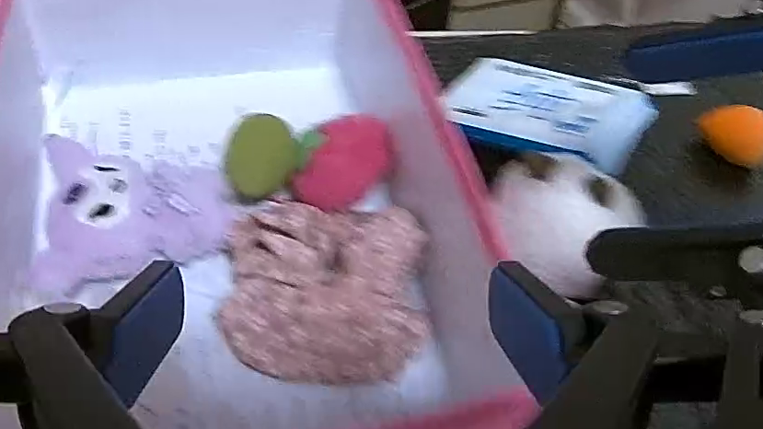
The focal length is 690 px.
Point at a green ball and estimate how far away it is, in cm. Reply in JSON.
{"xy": [261, 154], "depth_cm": 35.8}
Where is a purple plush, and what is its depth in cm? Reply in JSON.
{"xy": [118, 215], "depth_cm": 31.9}
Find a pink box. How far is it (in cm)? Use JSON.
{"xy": [133, 45], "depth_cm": 41.2}
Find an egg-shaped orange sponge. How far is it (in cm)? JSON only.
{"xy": [742, 133], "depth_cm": 39.0}
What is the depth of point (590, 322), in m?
0.111
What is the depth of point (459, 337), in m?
0.277
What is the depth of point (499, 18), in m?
1.455
